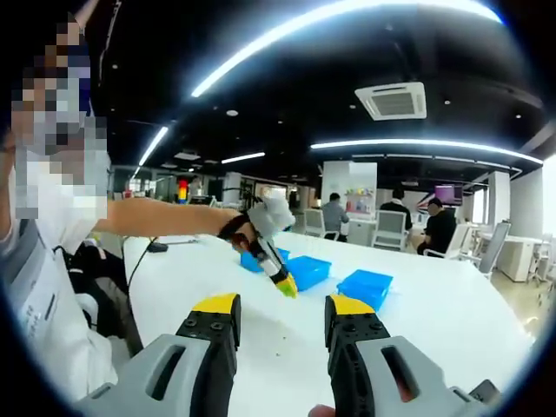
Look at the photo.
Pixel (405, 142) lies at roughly 3.048 metres from the camera.
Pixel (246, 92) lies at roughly 2.467 metres from the camera.
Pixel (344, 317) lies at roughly 0.078 metres from the camera.
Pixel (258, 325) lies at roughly 0.315 metres from the camera.
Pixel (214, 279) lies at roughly 0.506 metres from the camera.
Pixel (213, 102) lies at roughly 2.739 metres from the camera.
